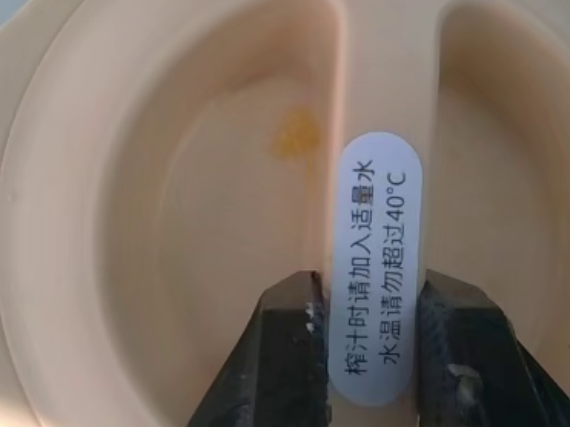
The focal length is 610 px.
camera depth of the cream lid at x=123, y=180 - 105 millimetres
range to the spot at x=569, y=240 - 113 millimetres
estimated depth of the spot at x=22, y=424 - 98 millimetres
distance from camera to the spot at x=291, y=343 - 75 millimetres
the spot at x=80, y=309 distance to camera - 99 millimetres
